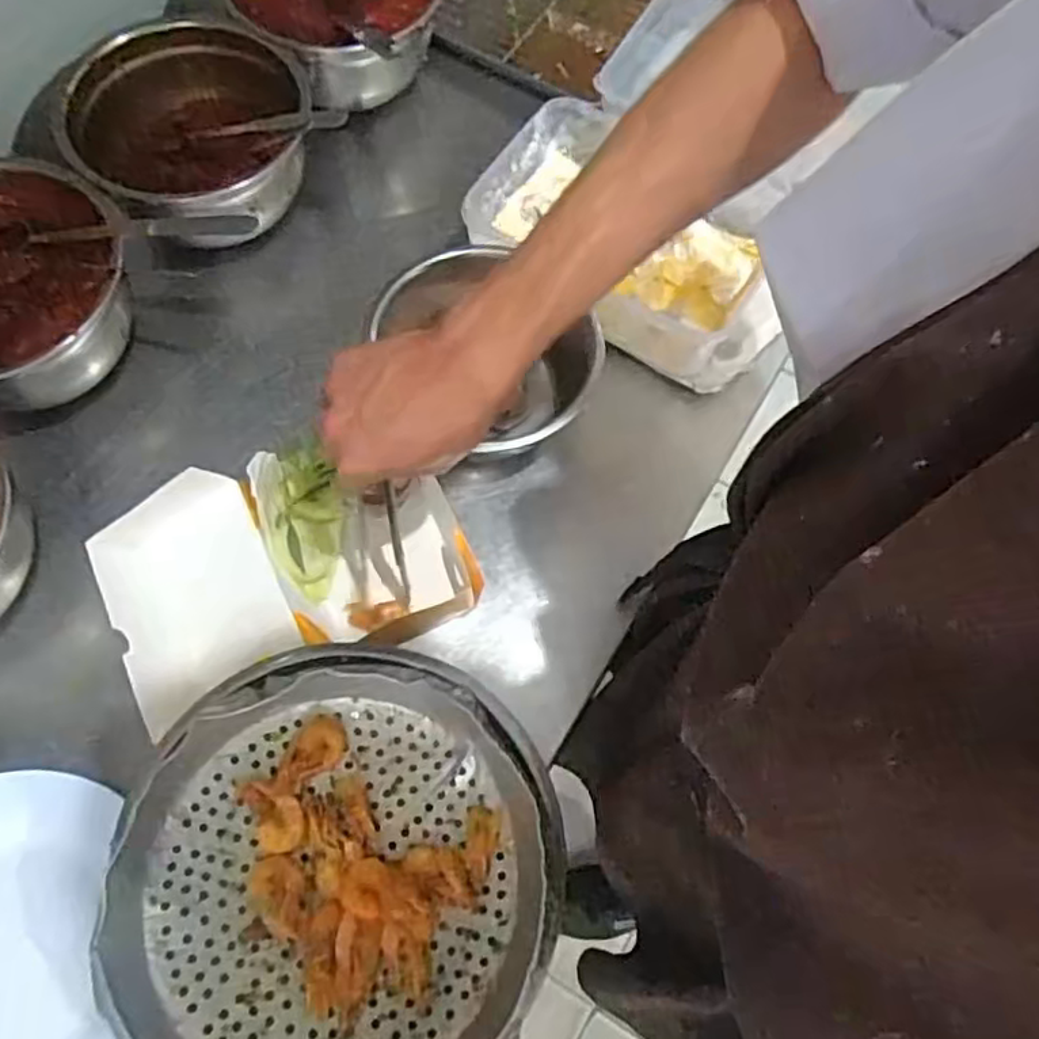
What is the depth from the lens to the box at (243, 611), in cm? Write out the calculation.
Edge pixels: (109, 624), (444, 491)
Actual size parallel to the image plane ≈ 25.6 cm
Size in the image = sqrt((444 - 109)^2 + (624 - 491)^2) = 360 px
Focal length ≈ 810 px
Depth = focal length * actual size / size in the image = 810 * 25.6 / 360 = 57.6 cm
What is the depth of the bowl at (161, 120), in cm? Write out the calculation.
Edge pixels: (51, 128), (309, 128)
Actual size parallel to the image plane ≈ 21.7 cm
Size in the image = 309 - 51 = 258 px
Depth = focal length * actual size / size in the image = 810 * 21.7 / 258 = 68.1 cm
